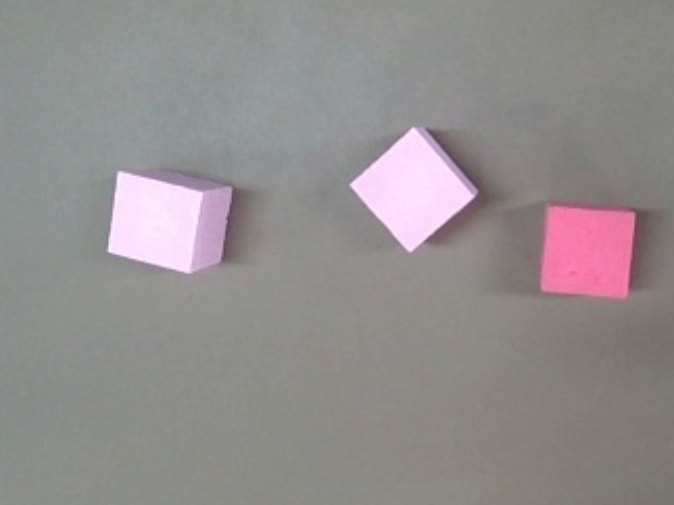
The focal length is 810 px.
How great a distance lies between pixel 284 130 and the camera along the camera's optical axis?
0.637m

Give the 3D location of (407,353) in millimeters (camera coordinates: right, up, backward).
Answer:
(57, -80, -638)

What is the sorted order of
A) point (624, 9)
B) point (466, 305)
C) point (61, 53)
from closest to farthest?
1. point (624, 9)
2. point (466, 305)
3. point (61, 53)

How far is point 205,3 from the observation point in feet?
2.091

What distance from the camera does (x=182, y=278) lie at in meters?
0.673

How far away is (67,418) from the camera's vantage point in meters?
0.714

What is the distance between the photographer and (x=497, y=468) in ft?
2.081

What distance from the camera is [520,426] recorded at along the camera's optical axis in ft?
2.051

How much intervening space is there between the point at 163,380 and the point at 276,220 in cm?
16.6

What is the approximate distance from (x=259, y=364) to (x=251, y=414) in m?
0.044

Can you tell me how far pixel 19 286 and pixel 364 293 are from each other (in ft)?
0.930

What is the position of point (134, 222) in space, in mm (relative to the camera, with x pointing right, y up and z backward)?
(-141, 21, -610)

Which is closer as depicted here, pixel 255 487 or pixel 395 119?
pixel 395 119

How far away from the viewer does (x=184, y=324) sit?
0.678 meters

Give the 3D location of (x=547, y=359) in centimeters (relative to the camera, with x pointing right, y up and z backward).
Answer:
(16.4, -8.4, -61.3)

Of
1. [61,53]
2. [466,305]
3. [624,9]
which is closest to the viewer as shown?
[624,9]

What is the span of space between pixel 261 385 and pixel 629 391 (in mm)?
294

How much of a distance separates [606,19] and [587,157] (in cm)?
9.9

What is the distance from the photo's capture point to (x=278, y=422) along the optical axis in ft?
2.203

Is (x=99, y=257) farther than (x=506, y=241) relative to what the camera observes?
Yes

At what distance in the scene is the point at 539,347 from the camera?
2.012ft

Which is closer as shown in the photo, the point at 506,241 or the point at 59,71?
the point at 506,241

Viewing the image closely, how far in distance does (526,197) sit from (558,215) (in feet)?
0.209
